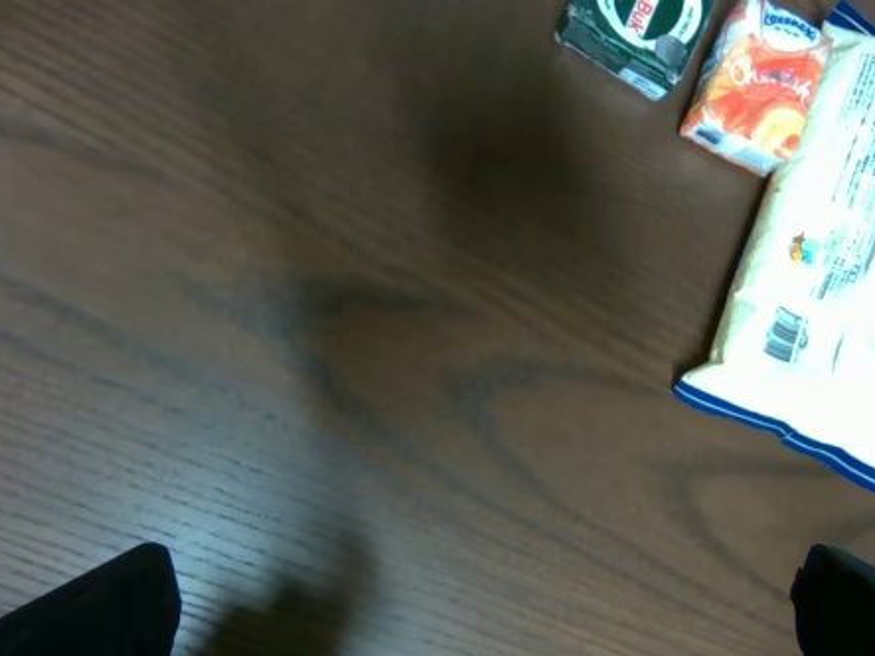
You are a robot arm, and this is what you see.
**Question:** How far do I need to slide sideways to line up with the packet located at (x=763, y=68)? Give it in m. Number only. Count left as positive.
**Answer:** -0.134

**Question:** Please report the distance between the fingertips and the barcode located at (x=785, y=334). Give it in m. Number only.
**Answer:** 0.249

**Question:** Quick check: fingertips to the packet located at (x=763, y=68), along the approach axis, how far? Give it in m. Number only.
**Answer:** 0.260

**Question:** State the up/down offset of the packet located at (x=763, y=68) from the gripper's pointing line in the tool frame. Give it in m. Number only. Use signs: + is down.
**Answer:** -0.063

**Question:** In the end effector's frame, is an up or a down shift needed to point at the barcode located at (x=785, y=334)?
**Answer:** down

